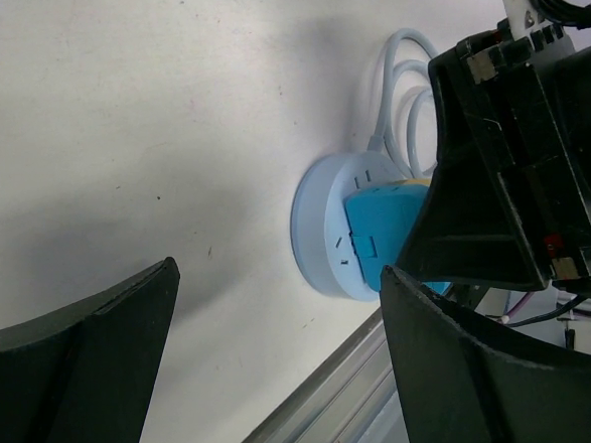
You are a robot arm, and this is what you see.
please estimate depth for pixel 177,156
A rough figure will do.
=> 8 inches or so.
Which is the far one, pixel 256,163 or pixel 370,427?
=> Pixel 370,427, it's more distant.
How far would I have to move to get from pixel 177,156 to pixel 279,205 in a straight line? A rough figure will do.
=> 3 inches
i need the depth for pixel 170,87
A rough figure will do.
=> That's 8 inches.
